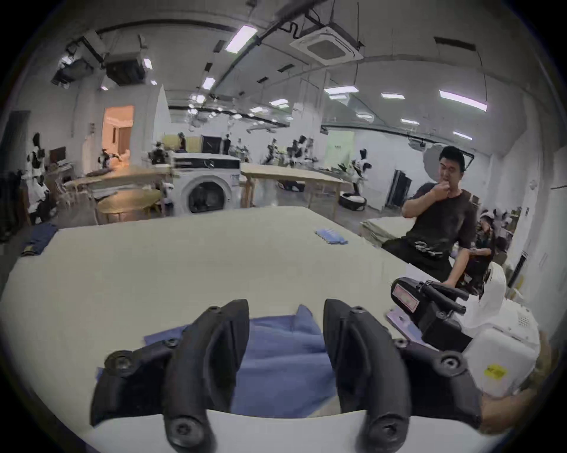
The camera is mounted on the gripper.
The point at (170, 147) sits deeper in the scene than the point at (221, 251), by 4.635 m.
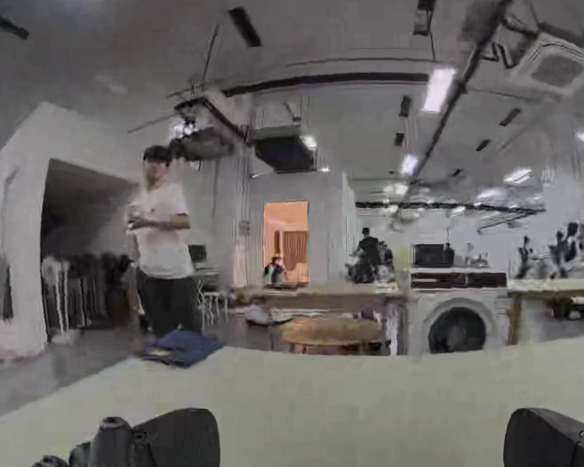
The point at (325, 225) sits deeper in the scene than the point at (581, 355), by 5.908 m.
